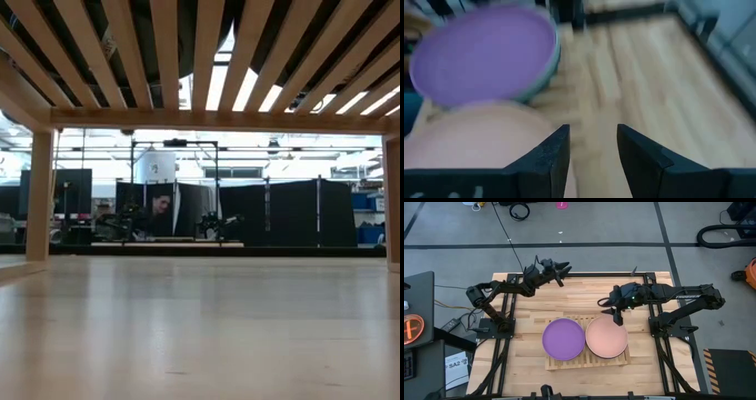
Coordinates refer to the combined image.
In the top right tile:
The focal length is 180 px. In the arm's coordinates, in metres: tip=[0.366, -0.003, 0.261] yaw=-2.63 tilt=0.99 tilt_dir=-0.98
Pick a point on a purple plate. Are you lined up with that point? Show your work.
Purple plate: pixel (483, 52)
Where the gripper would land, going straight down: (599, 173)
Offset right in the picture ≈ -0.165 m
Offset up in the picture ≈ 0.168 m
Picture right, in the arm's axes = (cos(yaw), sin(yaw)) = (cos(-2.63), sin(-2.63)) = (-0.872, -0.490)
Picture up, in the arm's axes = (-sin(yaw), cos(yaw)) = (0.490, -0.872)
Move = offset right · picture right + offset up · picture up = -0.165 · (-0.872, -0.490) + 0.168 · (0.490, -0.872) = (0.226, -0.066) m
Goal = tip + move = (0.366, -0.003) + (0.226, -0.066) = (0.592, -0.069) m
Distance to move = √(0.226² + (-0.066)²) = 0.235 m
Lined up (within 0.02 m)? 0.235 ≥ 0.02, so no
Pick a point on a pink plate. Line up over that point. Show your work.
Pink plate: pixel (476, 135)
Where the gripper would land, going straight down: (599, 173)
Offset right in the picture ≈ -0.134 m
Offset up in the picture ≈ 0.034 m
Picture right, in the arm's axes = (cos(yaw), sin(yaw)) = (cos(-2.63), sin(-2.63)) = (-0.872, -0.490)
Picture up, in the arm's axes = (-sin(yaw), cos(yaw)) = (0.490, -0.872)
Move = offset right · picture right + offset up · picture up = -0.134 · (-0.872, -0.490) + 0.034 · (0.490, -0.872) = (0.134, 0.036) m
Goal = tip + move = (0.366, -0.003) + (0.134, 0.036) = (0.500, 0.033) m
Distance to move = √(0.134² + 0.036²) = 0.139 m
Already lined up (within 0.02 m)? 0.139 ≥ 0.02, so no
